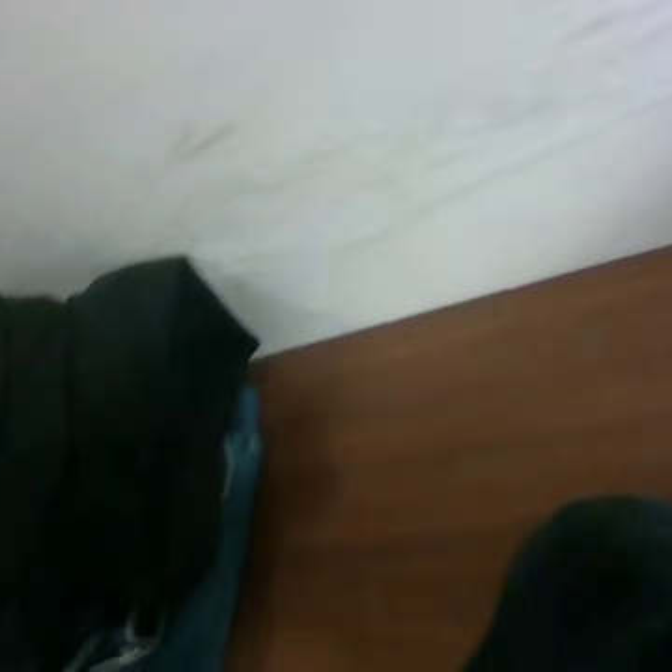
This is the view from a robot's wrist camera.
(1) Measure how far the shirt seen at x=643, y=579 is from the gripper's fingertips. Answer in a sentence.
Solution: Distance from the claw tips to the shirt seen at x=643, y=579 is estimated at 52 mm.
